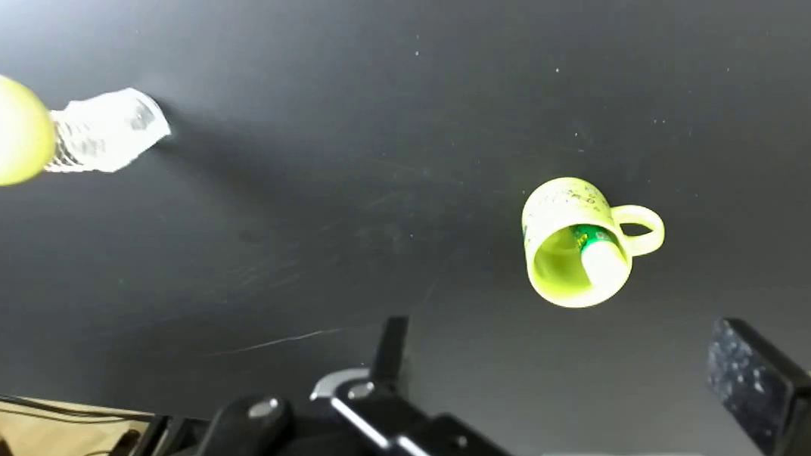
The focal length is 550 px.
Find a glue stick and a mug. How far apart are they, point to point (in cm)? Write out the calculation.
Glue stick: pixel (606, 262), depth ≈ 44.5 cm
Mug: pixel (563, 201), depth ≈ 48.3 cm
Offset across the image ≈ 6.1 cm
Depth offset = 48.3 − 44.5 = 3.8 cm
Distance = √(offset across the image² + depth offset²) = √(6.1² + 3.8²) = 7.2 cm
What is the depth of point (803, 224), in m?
0.550
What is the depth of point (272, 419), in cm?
10.3
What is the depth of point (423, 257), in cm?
57.7
